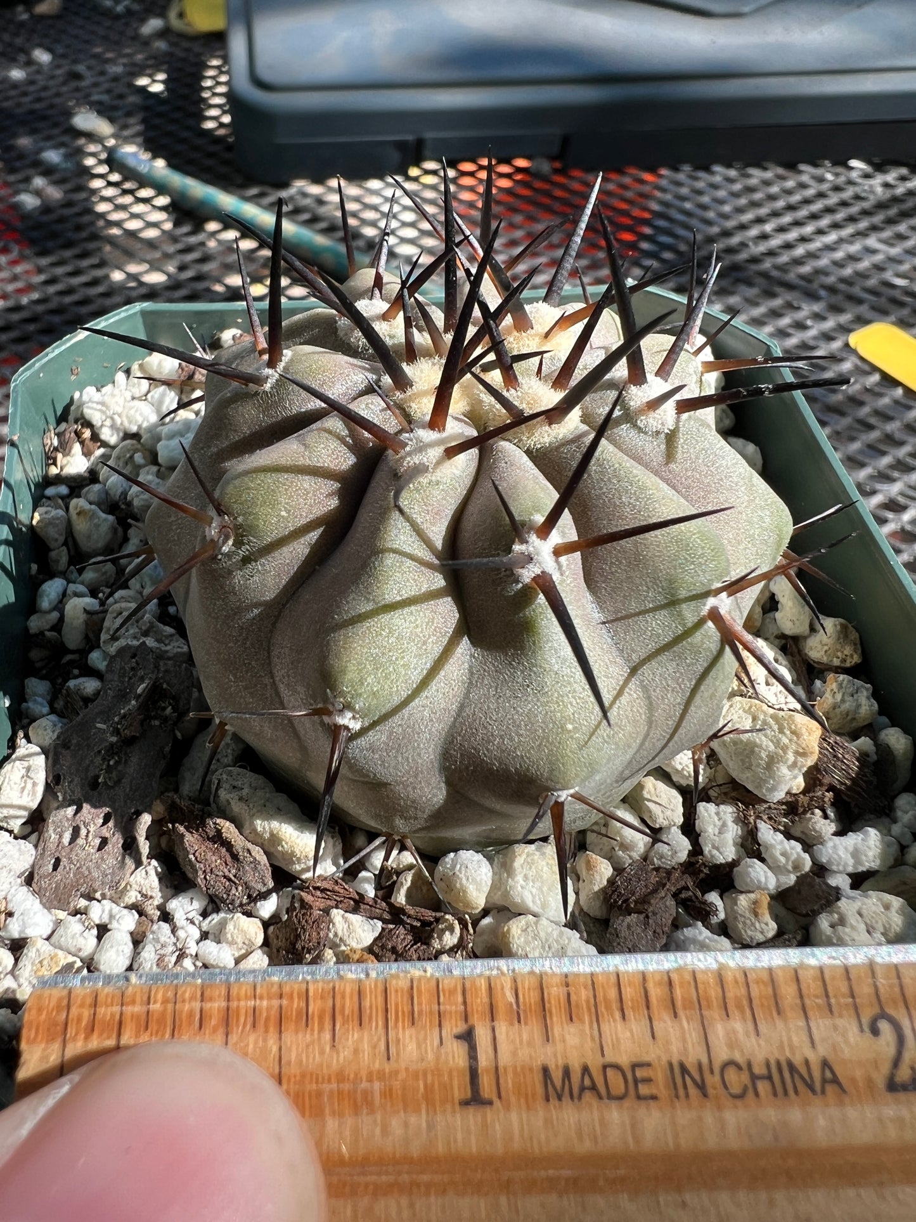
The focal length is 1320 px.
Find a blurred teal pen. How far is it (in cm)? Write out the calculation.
Pixel: (234, 207)
Edges: (108, 153), (366, 260)
Size in the image = √((366 - 108)² + (260 - 153)²) = 279 px
True size ≈ 2.9 cm
Distance from the camera = focal length · true size / size in the image = 1320 · 2.9 / 279 = 13.7 cm
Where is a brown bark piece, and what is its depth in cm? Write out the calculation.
Pixel: (109, 779)
Edges: (63, 908), (153, 656)
Size in the image = √((153 - 63)² + (908 - 656)²) = 268 px
True size ≈ 2.0 cm
Distance from the camera = focal length · true size / size in the image = 1320 · 2.0 / 268 = 9.9 cm
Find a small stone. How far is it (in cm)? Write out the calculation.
Pixel: (275, 824)
Edges: (216, 777), (333, 871)
Size in the image = √((333 - 216)² + (871 - 777)²) = 150 px
True size ≈ 1.1 cm
Distance from the camera = focal length · true size / size in the image = 1320 · 1.1 / 150 = 9.7 cm
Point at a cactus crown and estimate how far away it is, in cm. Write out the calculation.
Pixel: (466, 541)
Edges: (105, 334), (814, 713)
Size in the image = √((814 - 105)² + (713 - 334)²) = 804 px
True size ≈ 4.9 cm
Distance from the camera = focal length · true size / size in the image = 1320 · 4.9 / 804 = 8.0 cm
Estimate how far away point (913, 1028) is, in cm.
8.1
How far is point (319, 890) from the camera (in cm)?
9.3
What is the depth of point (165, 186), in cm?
14.1
